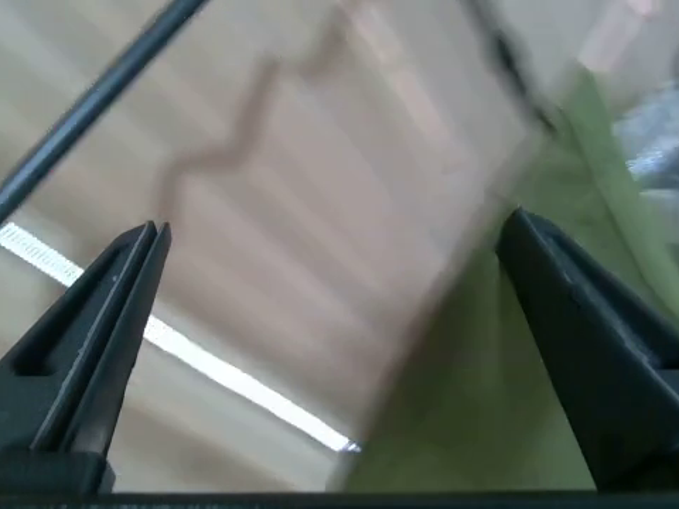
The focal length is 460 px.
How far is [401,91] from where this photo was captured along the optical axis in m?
0.784

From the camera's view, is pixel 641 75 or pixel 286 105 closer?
pixel 286 105

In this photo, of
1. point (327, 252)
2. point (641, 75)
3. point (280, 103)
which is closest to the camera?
point (280, 103)

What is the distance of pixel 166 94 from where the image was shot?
57.1 centimetres

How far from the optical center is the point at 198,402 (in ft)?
2.302

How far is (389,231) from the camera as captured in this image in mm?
823

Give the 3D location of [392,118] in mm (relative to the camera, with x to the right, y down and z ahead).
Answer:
(88, -233, 791)

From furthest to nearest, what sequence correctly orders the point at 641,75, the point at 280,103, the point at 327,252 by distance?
the point at 641,75
the point at 327,252
the point at 280,103

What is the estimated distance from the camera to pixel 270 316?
735 mm

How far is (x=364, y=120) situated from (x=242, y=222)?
0.267 m

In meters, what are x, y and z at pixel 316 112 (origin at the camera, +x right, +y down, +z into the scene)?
(-0.036, -0.211, 0.680)

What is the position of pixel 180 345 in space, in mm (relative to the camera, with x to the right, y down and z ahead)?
(-227, 129, 637)

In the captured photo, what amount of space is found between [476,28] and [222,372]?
2.354ft

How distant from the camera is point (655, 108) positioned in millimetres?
865

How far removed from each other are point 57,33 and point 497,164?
78.4cm

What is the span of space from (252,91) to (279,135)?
73 millimetres

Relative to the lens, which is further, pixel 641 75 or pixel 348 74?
pixel 641 75

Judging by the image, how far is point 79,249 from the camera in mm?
541

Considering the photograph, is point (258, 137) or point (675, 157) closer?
point (258, 137)

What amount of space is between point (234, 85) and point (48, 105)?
229mm

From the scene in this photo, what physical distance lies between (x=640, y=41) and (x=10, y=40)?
125.3 cm

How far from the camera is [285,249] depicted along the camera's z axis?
0.712m

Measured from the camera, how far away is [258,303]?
28.12 inches
